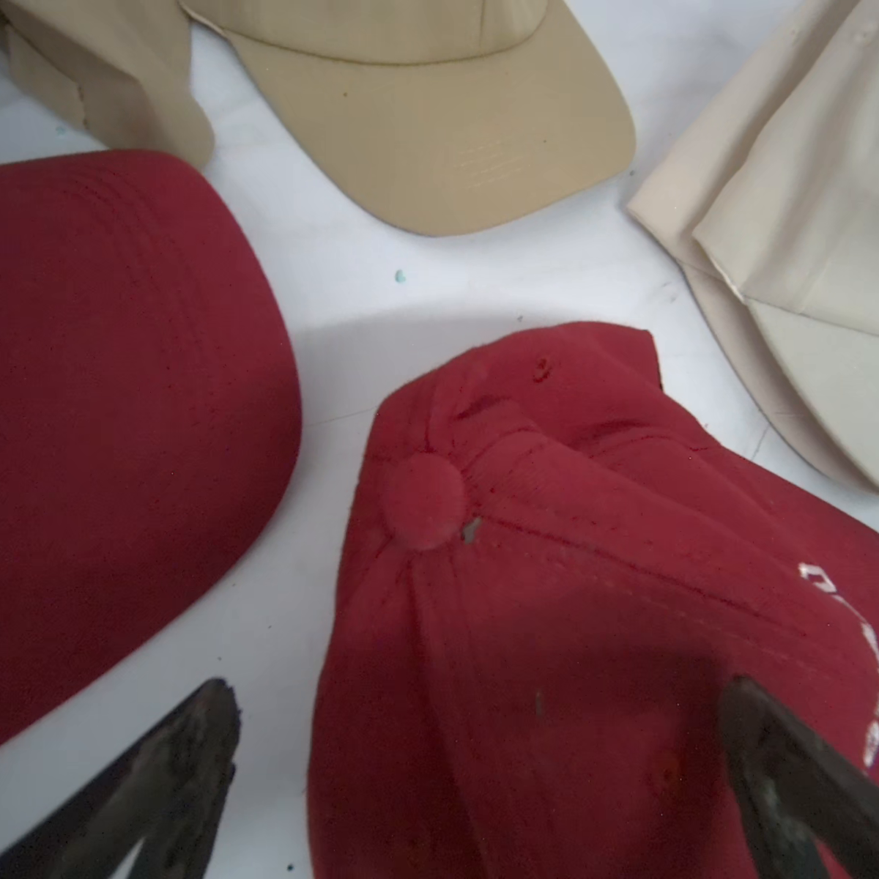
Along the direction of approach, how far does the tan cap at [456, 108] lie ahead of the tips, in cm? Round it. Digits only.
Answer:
18
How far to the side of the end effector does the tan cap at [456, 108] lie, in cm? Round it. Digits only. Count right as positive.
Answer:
-1
